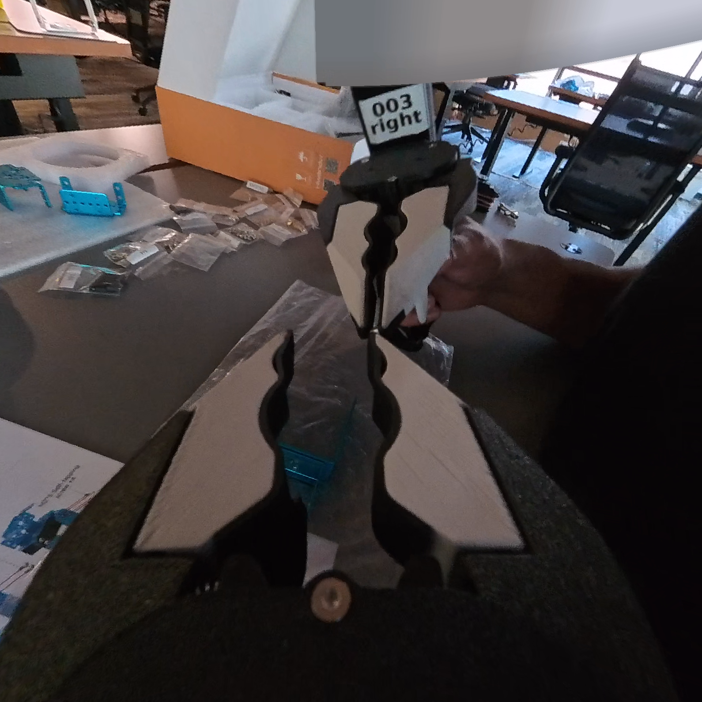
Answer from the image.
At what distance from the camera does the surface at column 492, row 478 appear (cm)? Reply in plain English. The depth of the surface at column 492, row 478 is 7.5cm.
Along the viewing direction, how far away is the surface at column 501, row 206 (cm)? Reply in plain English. The z-distance from the camera to the surface at column 501, row 206 is 66.0cm.
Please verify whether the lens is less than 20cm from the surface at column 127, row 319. No
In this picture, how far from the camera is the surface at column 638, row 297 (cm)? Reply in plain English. The distance from the camera to the surface at column 638, row 297 is 23.1cm.
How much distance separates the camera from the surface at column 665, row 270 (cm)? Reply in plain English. The distance from the camera to the surface at column 665, row 270 is 21.3cm.
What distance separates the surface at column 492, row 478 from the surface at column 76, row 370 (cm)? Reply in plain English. distance from the surface at column 492, row 478 to the surface at column 76, row 370 is roughly 27.9cm
